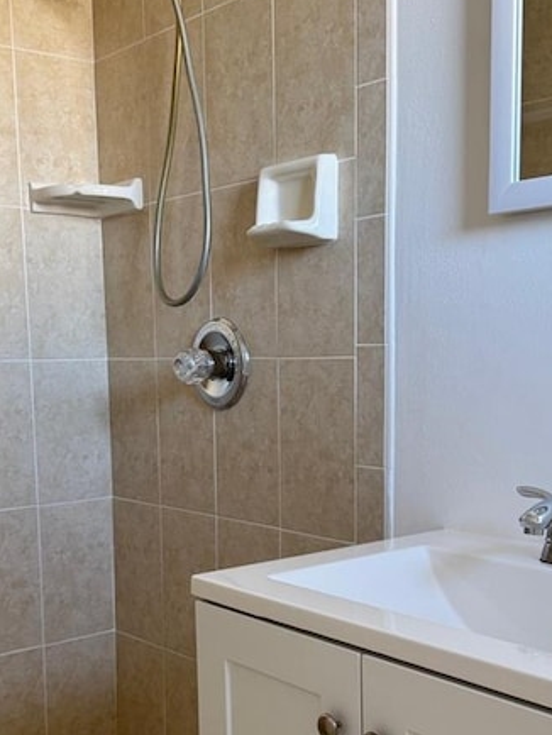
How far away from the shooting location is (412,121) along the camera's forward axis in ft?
5.37

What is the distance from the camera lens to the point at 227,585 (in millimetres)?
1253

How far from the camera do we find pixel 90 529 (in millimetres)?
2346

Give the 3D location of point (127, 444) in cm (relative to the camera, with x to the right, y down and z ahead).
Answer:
(-36, 19, 232)

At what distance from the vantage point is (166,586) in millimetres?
2195

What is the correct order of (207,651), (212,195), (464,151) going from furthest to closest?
(212,195), (464,151), (207,651)

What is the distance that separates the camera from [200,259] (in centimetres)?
206

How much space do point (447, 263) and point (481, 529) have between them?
427 millimetres

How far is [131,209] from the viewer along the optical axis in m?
2.26

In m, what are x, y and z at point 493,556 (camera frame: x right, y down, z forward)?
(0.31, 0.27, 1.37)

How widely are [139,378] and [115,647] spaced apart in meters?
0.69

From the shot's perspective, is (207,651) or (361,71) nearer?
(207,651)

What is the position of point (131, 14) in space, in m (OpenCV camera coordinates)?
(-0.33, -0.78, 2.25)

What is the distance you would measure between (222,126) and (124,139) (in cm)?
38

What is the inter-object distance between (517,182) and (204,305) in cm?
80

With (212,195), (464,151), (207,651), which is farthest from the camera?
(212,195)

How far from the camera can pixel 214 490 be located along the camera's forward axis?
2.05 m

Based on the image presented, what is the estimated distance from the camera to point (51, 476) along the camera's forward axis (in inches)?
90.0

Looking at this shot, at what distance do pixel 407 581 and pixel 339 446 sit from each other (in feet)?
1.29

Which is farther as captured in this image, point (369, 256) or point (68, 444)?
point (68, 444)

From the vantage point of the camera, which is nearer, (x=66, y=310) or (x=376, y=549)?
(x=376, y=549)

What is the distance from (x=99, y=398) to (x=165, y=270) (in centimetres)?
40

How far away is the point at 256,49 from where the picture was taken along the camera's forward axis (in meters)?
1.92
